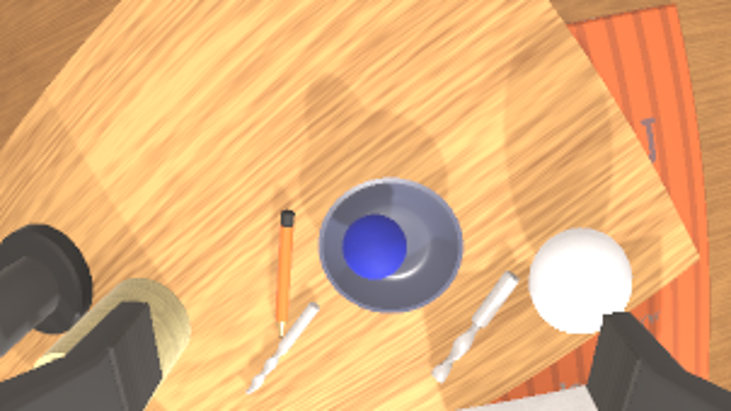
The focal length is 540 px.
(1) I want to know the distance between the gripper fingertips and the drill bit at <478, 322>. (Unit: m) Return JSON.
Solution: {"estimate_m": 0.253}
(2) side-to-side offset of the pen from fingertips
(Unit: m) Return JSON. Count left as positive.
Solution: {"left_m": 0.063}
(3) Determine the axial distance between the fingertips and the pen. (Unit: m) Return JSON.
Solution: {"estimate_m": 0.222}
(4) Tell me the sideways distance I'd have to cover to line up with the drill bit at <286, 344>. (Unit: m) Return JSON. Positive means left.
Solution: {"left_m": 0.065}
